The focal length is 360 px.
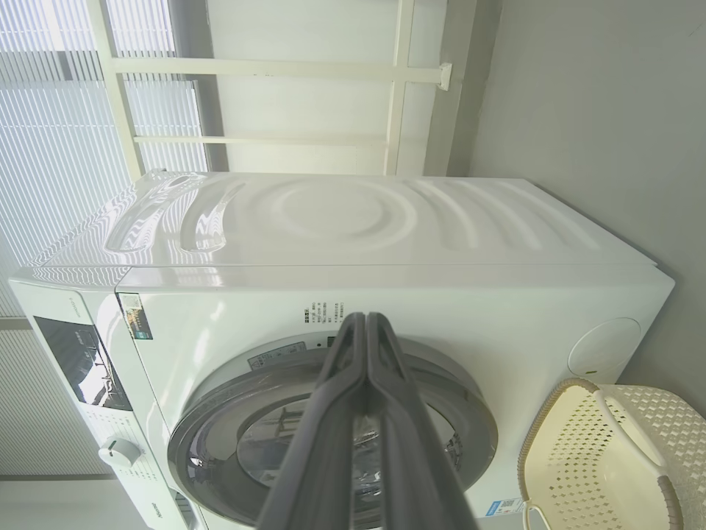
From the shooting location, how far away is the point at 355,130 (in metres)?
1.292

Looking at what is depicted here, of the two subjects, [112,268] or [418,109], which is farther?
[418,109]

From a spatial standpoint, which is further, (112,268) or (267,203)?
(267,203)

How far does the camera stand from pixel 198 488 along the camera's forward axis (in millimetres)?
504

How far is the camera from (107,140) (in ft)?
4.065

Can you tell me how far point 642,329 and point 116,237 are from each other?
2.411 feet

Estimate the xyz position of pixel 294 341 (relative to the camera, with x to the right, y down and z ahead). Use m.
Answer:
(-0.075, 0.096, 0.446)

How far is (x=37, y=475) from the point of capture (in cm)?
195.8

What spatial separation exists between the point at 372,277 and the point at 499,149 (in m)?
0.733

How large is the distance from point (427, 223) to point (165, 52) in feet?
3.371

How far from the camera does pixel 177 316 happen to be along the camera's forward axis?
40.7cm

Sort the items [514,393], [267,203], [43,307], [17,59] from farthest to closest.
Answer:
[17,59], [267,203], [514,393], [43,307]

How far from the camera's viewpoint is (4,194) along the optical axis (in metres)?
1.270

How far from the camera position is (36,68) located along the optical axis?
44.13 inches

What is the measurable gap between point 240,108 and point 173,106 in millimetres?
210

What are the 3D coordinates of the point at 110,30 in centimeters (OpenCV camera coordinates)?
(-61.8, -59.7, 93.7)

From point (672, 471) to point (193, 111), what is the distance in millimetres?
1415

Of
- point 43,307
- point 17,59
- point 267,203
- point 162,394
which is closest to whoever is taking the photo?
point 43,307

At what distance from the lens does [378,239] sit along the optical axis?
52.3 centimetres

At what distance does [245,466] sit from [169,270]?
34.1 cm

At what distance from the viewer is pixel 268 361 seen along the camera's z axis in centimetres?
43.5

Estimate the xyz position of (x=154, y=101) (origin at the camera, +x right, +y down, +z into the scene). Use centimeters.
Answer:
(-63.9, -52.3, 118.2)

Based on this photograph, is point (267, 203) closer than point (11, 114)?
Yes
